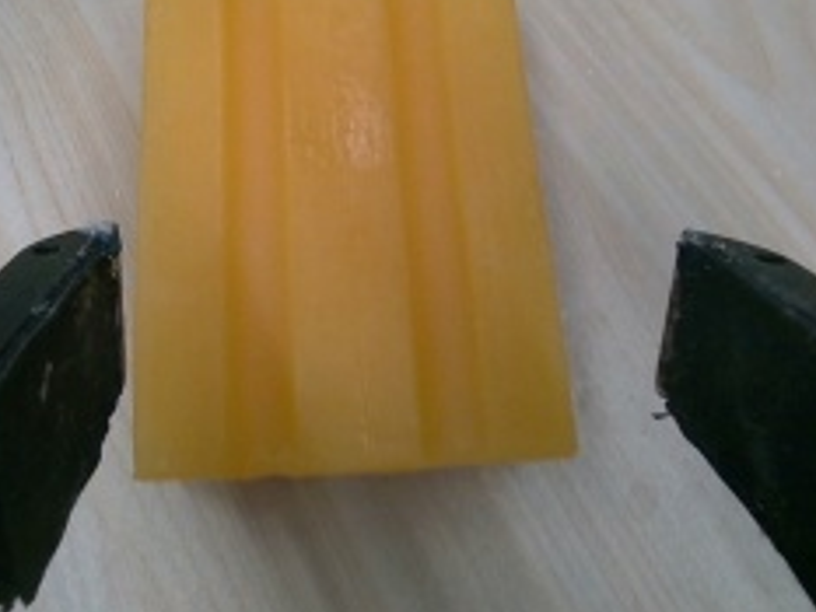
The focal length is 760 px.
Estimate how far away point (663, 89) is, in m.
0.173
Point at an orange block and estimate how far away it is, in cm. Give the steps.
Location: (351, 351)
Opposite edges: (141, 194), (537, 194)
Span in pixels = 537 − 141 = 396 px
Real span ≈ 6.9 cm
Distance = focal length × real span ÷ span in pixels = 760 × 6.9 ÷ 396 = 13.2 cm
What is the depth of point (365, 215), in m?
0.132
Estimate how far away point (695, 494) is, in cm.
14.8
